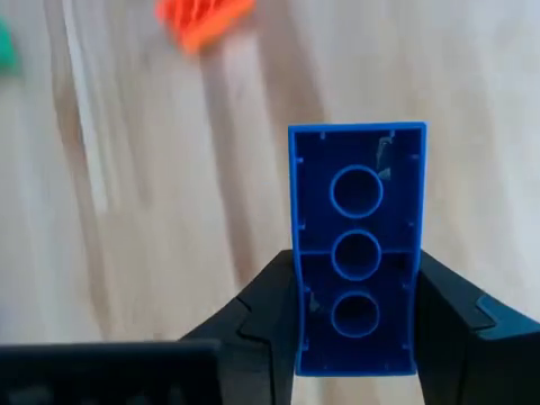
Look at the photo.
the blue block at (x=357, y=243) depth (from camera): 8.9 cm
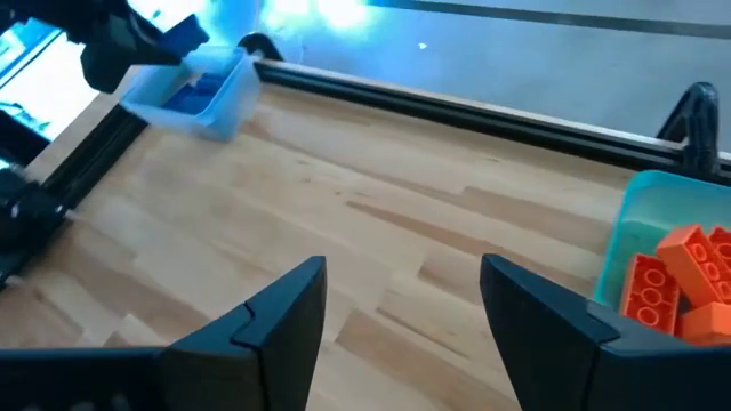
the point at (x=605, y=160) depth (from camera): 37.5 cm
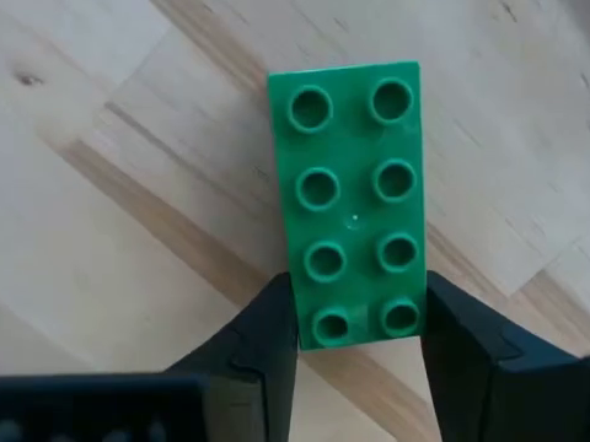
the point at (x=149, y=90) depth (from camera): 9.6 cm
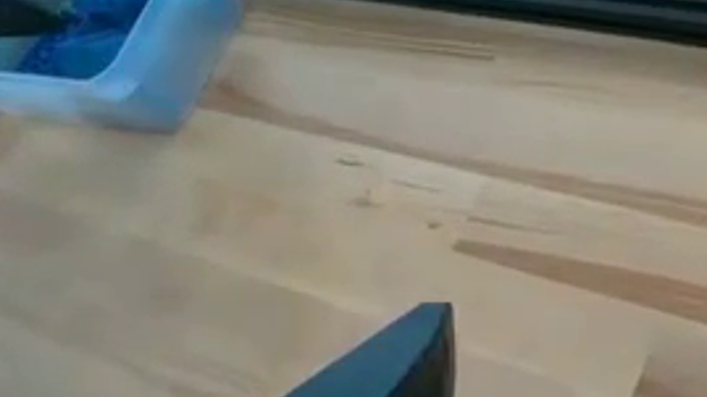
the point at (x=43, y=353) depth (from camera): 53.0 cm
